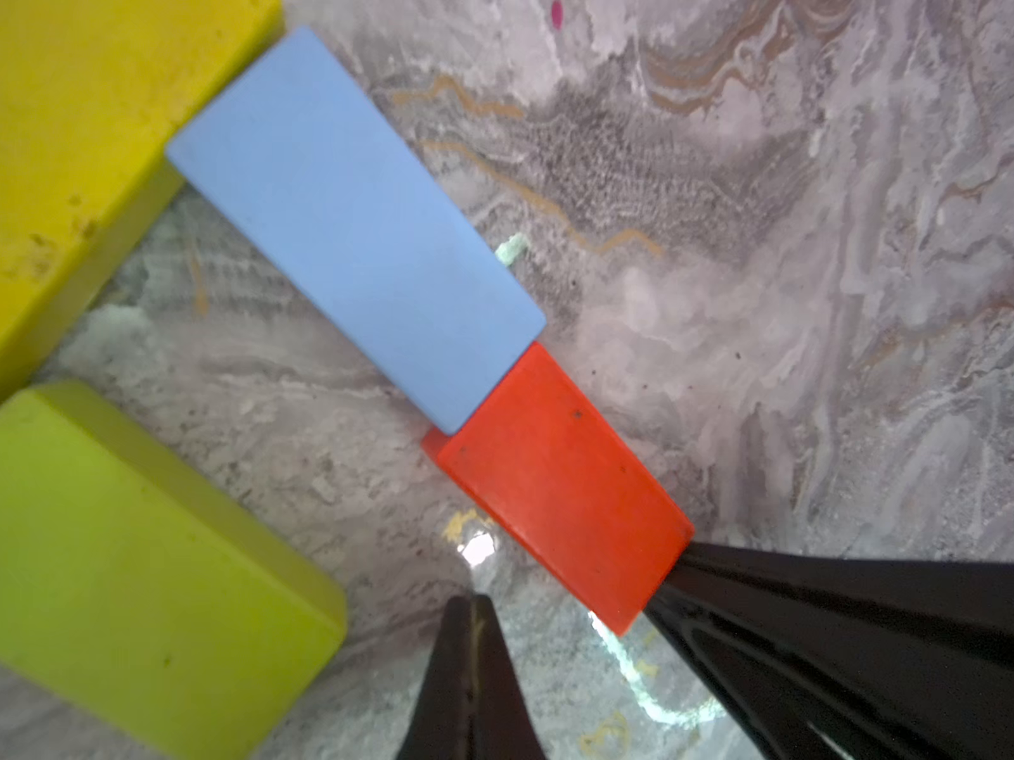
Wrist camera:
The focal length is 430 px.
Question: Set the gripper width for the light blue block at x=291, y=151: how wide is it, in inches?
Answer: 1.1 in

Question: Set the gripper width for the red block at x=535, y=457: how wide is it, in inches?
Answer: 1.1 in

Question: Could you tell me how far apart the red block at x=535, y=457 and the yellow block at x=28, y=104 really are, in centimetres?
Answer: 9.0 cm

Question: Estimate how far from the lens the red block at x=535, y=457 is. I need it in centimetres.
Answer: 8.3 cm

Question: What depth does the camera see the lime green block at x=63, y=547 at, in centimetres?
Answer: 6.1 cm

